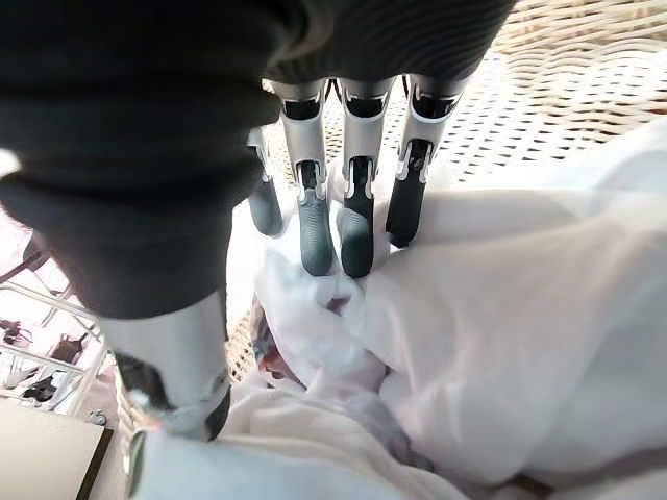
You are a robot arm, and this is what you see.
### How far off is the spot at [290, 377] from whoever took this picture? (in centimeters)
15.5

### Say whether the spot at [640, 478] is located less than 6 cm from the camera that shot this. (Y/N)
N

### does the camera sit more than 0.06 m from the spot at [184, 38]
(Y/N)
N

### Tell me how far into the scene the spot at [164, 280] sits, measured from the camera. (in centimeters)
6.4

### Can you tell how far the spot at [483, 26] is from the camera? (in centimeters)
6.4

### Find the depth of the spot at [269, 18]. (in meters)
0.049

